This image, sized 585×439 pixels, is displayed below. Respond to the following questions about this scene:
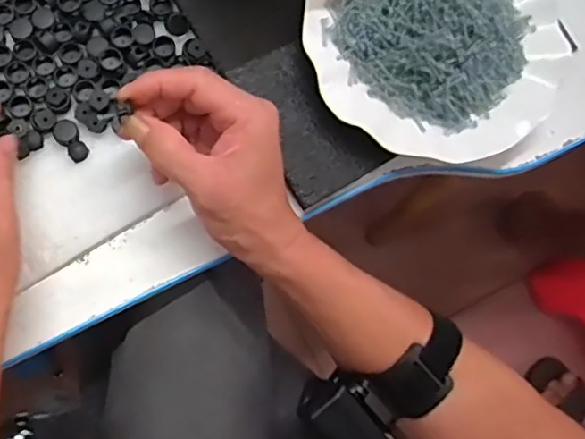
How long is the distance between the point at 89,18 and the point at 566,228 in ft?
3.238

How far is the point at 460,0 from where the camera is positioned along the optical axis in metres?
0.402

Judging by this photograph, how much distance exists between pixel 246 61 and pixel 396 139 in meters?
0.117

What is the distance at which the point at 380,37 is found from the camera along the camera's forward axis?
408 millimetres

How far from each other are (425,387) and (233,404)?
12.9 centimetres

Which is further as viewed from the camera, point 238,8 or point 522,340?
point 522,340

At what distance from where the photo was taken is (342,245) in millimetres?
1149

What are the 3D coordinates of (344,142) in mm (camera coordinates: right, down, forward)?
(32, -55, 415)

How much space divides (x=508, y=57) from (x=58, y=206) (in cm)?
32.5

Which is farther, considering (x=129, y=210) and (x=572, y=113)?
(x=572, y=113)

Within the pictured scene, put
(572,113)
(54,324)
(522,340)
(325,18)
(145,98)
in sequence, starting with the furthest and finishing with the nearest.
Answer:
(522,340) → (572,113) → (325,18) → (54,324) → (145,98)

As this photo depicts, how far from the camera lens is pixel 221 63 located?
0.412 metres

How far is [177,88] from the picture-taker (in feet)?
1.057

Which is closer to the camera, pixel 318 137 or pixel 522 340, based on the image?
pixel 318 137

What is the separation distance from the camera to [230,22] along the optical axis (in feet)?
1.360

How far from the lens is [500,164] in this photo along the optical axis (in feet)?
1.500

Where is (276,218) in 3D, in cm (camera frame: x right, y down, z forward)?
(-1.2, -0.1, 34.7)

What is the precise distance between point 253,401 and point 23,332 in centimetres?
16.8

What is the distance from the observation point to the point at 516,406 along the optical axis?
0.389 m

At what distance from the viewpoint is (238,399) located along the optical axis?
42.1cm

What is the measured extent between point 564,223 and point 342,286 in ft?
2.926

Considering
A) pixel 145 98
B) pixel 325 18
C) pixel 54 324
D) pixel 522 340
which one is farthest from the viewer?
pixel 522 340

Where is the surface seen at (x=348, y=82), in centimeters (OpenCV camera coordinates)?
(3.6, -9.6, 41.3)
